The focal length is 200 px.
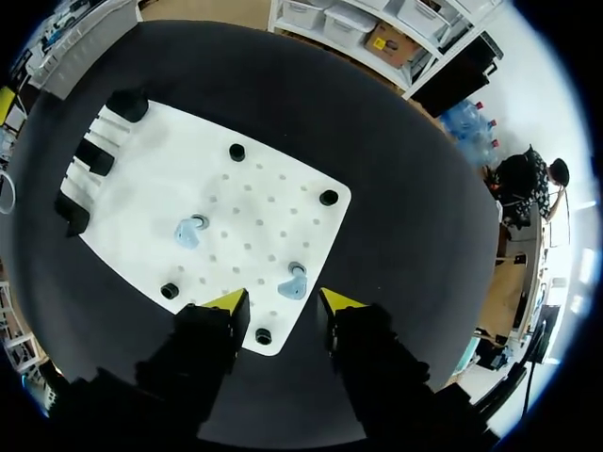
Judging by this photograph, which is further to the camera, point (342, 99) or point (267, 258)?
point (342, 99)

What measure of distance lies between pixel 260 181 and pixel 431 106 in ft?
5.84

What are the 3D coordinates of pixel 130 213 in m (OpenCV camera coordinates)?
(-0.135, -0.006, 0.130)

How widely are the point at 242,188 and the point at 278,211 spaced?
0.03 meters

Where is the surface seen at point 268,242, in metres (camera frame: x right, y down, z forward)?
(-0.016, 0.017, 0.148)

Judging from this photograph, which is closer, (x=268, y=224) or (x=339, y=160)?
(x=268, y=224)

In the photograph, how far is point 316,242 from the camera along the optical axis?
0.15 m

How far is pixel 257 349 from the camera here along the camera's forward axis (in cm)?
13.7

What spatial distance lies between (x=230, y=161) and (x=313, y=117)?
3.57 inches

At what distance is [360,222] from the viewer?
0.17 metres

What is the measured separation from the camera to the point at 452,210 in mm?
195

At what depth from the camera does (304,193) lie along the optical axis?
0.16m

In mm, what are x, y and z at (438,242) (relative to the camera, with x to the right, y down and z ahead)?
(174, 27, 185)

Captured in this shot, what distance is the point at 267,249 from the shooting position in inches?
5.82

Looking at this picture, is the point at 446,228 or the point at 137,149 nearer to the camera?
the point at 137,149

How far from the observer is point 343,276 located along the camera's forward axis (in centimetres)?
16.1

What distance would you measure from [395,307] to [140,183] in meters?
0.27

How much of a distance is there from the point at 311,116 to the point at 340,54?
4.805ft

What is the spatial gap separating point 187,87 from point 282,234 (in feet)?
0.60

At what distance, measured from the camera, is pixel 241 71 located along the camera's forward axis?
0.17 metres

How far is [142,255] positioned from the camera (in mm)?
129
